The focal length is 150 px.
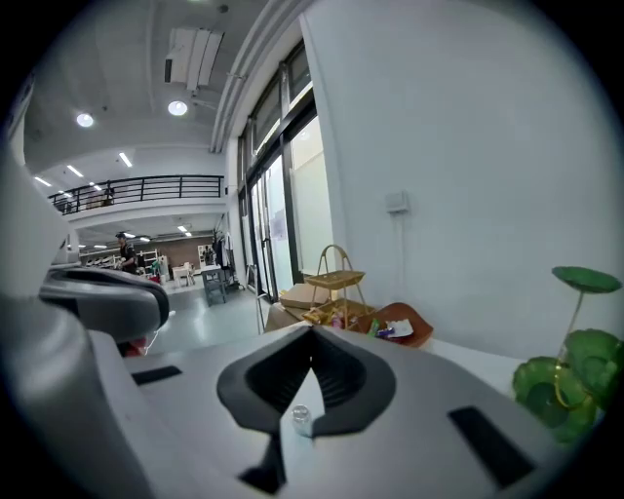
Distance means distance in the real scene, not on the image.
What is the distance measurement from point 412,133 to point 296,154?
1.522m

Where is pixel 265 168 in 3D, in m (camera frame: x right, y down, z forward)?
(-0.791, -1.403, 2.206)

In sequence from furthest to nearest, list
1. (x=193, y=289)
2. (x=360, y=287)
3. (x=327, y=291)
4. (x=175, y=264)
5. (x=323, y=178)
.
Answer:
(x=175, y=264), (x=193, y=289), (x=323, y=178), (x=327, y=291), (x=360, y=287)

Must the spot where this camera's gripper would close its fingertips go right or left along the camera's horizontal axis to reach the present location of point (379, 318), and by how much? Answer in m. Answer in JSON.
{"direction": "right", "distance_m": 0.261}

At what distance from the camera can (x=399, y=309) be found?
49.8cm

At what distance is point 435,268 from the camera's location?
18.23 inches

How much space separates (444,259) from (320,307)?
0.554 m

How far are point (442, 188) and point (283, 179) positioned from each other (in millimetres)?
1673

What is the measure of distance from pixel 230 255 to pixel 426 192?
13.171ft

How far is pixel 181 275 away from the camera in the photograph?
143.99 inches

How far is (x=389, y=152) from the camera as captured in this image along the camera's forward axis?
20.94 inches

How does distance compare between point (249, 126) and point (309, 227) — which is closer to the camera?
point (309, 227)

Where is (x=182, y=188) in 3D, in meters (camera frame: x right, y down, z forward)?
(-3.659, -1.785, 3.149)

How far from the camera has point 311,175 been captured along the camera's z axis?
1439mm

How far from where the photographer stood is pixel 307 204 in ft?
5.065

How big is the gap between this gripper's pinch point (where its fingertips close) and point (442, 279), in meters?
0.597

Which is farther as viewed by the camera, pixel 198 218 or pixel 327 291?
pixel 198 218

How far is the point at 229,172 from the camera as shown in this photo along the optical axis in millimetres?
3336

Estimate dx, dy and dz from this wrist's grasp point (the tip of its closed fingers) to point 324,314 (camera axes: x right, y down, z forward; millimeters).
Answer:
(55, 217, 502)

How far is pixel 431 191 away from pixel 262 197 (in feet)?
7.892

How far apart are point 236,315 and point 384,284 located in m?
2.381

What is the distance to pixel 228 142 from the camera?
10.640 ft

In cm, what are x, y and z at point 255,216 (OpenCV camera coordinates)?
(-114.1, -70.3, 279.3)

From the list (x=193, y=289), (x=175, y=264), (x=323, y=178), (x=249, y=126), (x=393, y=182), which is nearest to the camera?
(x=393, y=182)

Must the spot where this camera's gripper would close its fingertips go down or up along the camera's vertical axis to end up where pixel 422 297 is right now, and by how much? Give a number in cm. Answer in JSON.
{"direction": "down", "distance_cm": 13.3}

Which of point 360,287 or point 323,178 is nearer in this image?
point 360,287

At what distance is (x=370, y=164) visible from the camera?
2.003 ft
